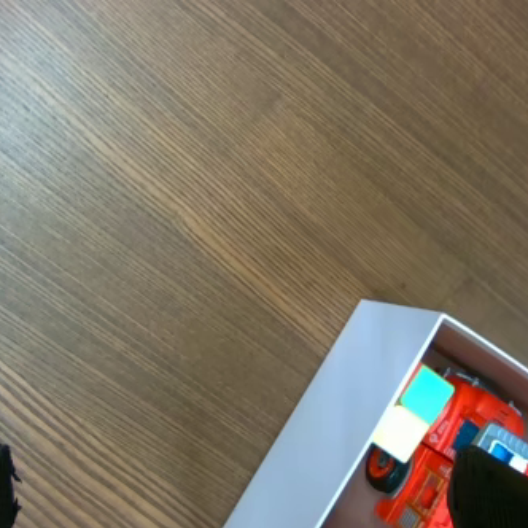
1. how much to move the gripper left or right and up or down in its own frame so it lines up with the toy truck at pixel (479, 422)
right by 14.1cm; down by 12.7cm
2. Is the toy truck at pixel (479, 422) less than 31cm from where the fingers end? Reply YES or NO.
YES
